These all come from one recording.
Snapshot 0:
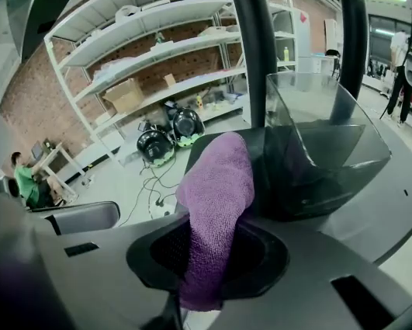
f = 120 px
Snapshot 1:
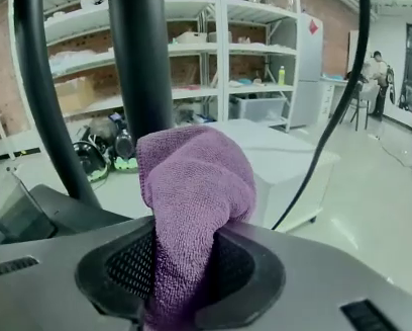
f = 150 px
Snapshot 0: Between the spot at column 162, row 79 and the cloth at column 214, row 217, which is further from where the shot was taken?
the spot at column 162, row 79
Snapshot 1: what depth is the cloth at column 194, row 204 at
2.7 inches
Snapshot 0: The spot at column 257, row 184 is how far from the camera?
5.3 inches
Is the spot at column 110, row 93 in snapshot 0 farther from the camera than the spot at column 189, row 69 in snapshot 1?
no
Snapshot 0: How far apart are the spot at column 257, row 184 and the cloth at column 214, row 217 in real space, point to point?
3.6 inches
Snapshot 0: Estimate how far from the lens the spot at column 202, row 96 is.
66.3 inches
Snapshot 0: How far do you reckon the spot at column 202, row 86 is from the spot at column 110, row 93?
53.3 inches
